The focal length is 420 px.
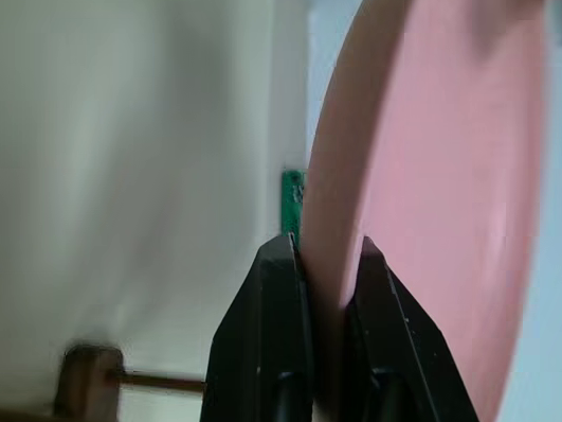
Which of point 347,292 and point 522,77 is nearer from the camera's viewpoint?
point 347,292

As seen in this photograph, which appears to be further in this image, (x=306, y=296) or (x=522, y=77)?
(x=522, y=77)

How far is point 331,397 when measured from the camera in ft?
0.218

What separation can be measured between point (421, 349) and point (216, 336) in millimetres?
30

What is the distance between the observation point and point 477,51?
0.522 ft

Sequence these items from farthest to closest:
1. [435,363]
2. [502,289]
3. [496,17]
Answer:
[502,289], [496,17], [435,363]

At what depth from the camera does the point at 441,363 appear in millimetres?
61

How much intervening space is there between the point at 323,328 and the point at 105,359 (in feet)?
0.541

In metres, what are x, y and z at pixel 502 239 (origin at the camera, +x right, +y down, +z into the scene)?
(0.110, 0.014, 0.213)

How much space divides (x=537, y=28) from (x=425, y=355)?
168mm

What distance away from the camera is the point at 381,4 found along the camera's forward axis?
72 millimetres

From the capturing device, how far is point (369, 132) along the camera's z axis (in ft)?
0.210

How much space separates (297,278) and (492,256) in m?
0.174

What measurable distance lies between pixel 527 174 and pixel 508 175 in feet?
0.040

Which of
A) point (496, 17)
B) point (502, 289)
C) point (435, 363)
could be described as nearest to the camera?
point (435, 363)

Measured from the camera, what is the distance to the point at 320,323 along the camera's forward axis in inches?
2.70

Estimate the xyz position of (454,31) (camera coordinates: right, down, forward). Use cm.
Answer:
(5.9, -6.1, 14.4)

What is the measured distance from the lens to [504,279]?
211mm

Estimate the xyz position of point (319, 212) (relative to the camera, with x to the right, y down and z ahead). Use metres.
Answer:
(0.006, 0.000, 0.070)

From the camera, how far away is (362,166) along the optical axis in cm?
6.4

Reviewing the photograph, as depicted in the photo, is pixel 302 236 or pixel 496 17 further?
pixel 496 17

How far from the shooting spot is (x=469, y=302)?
196mm
